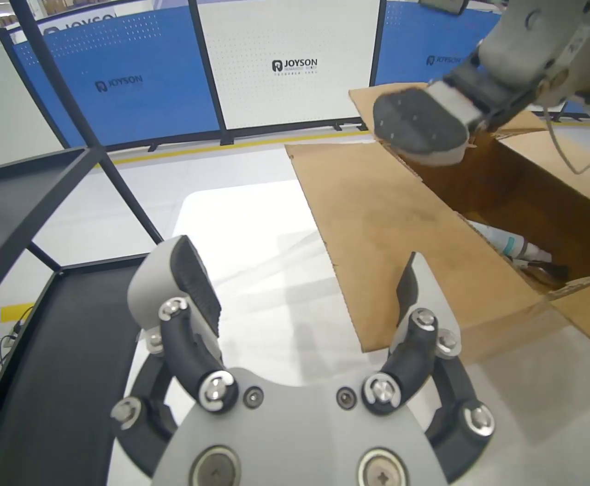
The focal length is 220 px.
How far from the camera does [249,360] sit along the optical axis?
258 mm

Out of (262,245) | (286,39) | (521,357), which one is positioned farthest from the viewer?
(286,39)

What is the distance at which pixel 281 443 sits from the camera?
4.9 centimetres

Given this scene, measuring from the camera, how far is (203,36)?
5.425ft

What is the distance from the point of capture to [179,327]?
67 mm

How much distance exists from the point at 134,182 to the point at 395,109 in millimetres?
2251

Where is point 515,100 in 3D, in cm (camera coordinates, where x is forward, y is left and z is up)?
(9.9, -10.7, 7.2)

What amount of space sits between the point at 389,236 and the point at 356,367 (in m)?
0.170

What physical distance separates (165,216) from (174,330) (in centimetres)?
168.8

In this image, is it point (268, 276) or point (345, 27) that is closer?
point (268, 276)

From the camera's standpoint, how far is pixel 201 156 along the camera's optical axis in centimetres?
208.2

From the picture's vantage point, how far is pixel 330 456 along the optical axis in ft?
0.154

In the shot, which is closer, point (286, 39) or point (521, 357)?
point (521, 357)

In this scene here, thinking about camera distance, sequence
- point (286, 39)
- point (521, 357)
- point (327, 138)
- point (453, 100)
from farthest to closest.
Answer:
point (327, 138) → point (286, 39) → point (521, 357) → point (453, 100)

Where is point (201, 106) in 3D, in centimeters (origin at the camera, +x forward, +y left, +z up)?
(198.9, 92.2, 127.6)

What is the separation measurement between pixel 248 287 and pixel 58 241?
5.754 feet

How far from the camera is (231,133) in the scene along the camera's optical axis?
2230mm

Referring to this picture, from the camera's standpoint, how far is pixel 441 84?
122mm

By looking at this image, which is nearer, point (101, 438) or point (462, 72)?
point (462, 72)

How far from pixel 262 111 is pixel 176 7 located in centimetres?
96.8

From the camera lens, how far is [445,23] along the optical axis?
5.942ft

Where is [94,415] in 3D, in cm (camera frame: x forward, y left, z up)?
(41.3, 42.7, -35.7)

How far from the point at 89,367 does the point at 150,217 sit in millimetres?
1238
